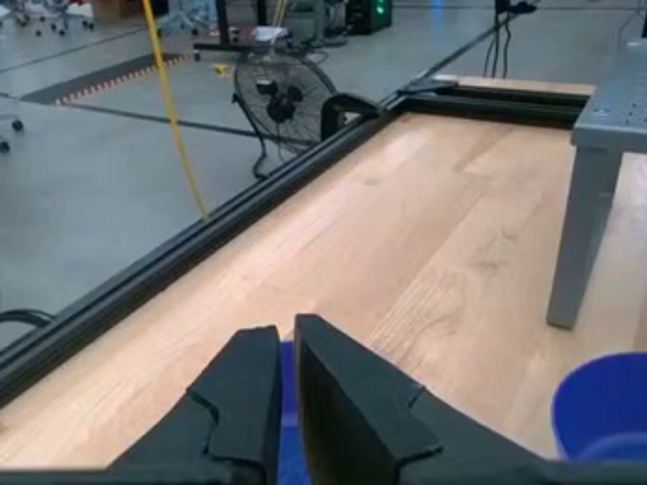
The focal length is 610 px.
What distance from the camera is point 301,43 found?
4725mm

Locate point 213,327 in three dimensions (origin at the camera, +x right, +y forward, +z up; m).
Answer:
(-0.079, 0.423, -0.060)

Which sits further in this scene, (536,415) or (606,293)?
(606,293)

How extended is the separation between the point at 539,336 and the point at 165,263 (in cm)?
26.8

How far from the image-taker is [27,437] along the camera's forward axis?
33.9 cm

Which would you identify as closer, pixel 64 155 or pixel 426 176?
pixel 426 176

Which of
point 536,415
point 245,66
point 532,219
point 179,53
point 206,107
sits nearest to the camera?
point 536,415

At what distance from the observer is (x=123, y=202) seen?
259.7 cm

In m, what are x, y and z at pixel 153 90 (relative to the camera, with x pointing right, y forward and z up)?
(-1.231, 4.214, 1.102)

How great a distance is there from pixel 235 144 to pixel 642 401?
297.7cm

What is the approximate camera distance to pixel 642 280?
466 mm

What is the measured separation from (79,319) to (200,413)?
0.373m

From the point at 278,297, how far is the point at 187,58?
4.903 metres

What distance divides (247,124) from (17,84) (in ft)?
7.188

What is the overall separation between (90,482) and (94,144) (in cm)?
355.1

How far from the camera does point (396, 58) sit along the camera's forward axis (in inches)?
162.87

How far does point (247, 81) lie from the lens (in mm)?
2758

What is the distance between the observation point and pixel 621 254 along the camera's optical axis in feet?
1.629

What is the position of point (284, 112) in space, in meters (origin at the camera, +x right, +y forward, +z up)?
(-0.185, 2.718, 0.584)

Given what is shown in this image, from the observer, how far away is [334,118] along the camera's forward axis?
30.73 inches

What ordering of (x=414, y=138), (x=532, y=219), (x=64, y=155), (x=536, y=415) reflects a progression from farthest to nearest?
(x=64, y=155) > (x=414, y=138) > (x=532, y=219) > (x=536, y=415)

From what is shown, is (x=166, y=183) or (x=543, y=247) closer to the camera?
(x=543, y=247)

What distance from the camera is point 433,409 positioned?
7.3 cm
